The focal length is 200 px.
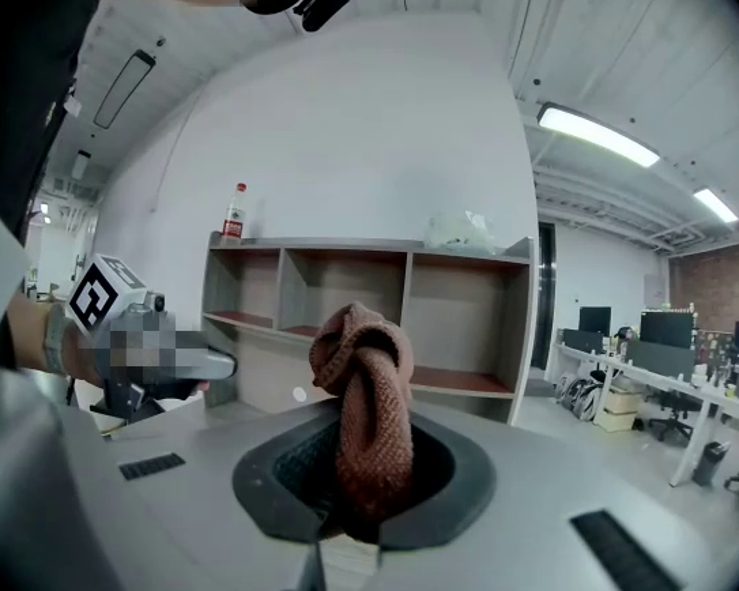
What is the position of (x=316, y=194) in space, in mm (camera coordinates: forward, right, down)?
(611, -169, -326)

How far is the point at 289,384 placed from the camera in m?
0.614

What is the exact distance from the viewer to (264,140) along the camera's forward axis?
2.245 feet

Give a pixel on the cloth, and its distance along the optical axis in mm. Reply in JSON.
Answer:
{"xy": [365, 364], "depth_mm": 94}

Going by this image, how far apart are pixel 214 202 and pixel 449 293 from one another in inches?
39.38

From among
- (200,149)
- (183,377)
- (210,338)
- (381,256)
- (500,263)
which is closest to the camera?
(183,377)

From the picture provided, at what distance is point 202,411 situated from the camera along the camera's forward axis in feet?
1.728

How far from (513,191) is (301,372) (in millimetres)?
831

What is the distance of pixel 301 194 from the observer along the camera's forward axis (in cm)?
62.4

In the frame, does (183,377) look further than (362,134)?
No

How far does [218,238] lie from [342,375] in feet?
2.412

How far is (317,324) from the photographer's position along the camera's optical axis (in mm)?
598

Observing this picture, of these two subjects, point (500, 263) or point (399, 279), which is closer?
point (500, 263)

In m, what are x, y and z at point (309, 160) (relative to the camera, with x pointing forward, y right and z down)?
(0.625, -0.205, -0.471)

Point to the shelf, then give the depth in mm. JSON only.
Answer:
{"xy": [471, 384], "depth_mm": 406}

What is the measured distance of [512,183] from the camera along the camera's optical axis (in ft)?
1.581

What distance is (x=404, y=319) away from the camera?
41.5 cm

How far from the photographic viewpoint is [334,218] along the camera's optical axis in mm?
593

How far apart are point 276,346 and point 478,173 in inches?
32.02
